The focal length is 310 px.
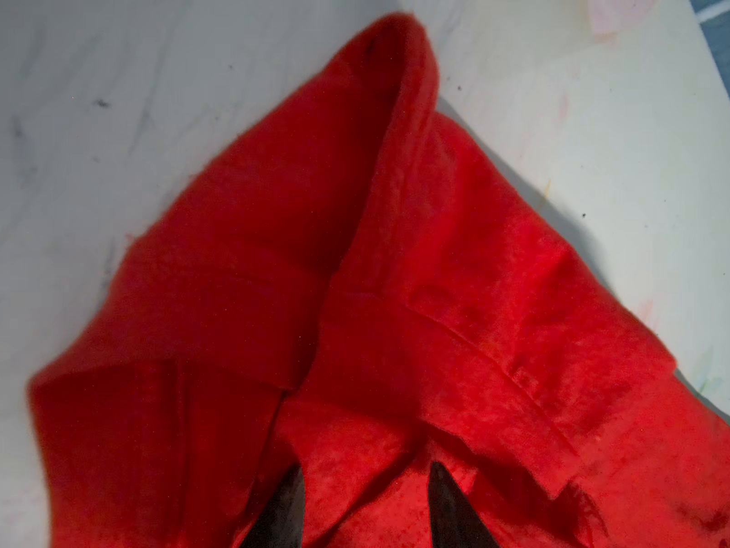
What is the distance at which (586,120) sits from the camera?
0.120 m

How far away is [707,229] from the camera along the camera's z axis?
0.168 meters

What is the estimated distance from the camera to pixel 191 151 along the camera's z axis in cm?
7.2

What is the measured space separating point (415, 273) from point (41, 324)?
0.296 feet

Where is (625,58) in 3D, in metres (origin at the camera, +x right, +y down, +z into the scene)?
(0.104, -0.080, 0.123)

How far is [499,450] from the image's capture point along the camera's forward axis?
0.373ft

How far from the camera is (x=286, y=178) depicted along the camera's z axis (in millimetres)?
78

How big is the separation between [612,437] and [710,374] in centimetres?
13.7

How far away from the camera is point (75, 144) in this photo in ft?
0.210

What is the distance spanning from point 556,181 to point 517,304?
0.048 metres

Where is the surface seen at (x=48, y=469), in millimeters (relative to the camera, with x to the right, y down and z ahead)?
(-72, 42, 69)

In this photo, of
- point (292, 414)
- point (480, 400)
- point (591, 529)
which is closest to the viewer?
point (292, 414)

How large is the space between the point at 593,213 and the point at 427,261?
86 millimetres

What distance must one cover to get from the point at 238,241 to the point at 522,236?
0.091 meters

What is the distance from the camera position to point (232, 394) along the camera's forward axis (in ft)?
0.264

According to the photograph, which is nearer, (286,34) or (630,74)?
(286,34)

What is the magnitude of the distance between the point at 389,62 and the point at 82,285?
0.293 ft

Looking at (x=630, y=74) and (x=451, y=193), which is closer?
(x=451, y=193)

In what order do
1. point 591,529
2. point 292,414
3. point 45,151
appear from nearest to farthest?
point 45,151 → point 292,414 → point 591,529

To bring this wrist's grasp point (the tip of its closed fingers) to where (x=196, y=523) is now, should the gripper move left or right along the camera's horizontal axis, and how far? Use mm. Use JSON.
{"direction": "left", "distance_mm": 46}

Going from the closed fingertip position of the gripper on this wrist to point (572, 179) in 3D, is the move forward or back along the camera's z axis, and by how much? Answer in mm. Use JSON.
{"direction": "forward", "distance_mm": 28}

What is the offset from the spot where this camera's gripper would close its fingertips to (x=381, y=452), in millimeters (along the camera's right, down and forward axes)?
(4, -1, 1)

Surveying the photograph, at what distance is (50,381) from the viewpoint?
67 millimetres

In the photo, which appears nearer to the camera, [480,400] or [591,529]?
[480,400]

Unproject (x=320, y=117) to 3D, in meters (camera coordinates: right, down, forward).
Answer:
(-0.011, -0.037, 0.080)

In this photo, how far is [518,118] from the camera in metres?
0.107

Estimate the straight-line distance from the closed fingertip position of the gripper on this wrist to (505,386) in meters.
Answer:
0.055
